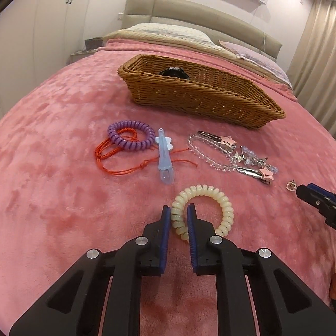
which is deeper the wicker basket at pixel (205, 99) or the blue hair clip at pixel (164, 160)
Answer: The wicker basket
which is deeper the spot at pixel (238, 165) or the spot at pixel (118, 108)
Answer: The spot at pixel (118, 108)
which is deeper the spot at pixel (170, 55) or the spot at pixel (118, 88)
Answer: The spot at pixel (170, 55)
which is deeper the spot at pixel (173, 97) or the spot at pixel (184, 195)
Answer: The spot at pixel (173, 97)
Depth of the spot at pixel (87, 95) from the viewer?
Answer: 23.8 centimeters
